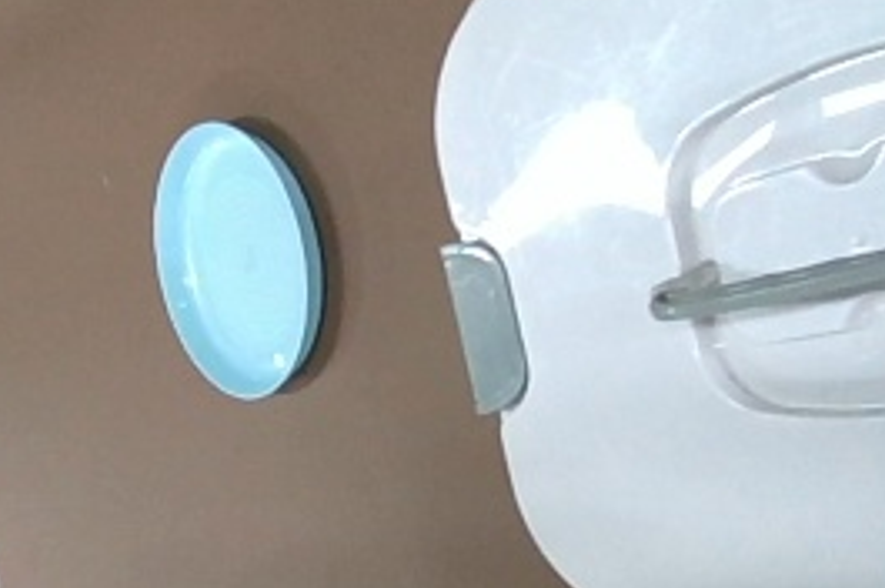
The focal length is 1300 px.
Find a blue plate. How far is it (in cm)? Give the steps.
Location: (242, 282)
Edge pixels: (220, 125), (258, 396)
Span in pixels = sqrt((258 - 220)**2 + (396 - 125)**2) = 274 px
True span ~ 18.1 cm
Distance from the camera = focal length * true span / span in pixels = 1300 * 18.1 / 274 = 85.9 cm
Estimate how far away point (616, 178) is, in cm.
41.4
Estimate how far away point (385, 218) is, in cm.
75.6
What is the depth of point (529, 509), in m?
0.480
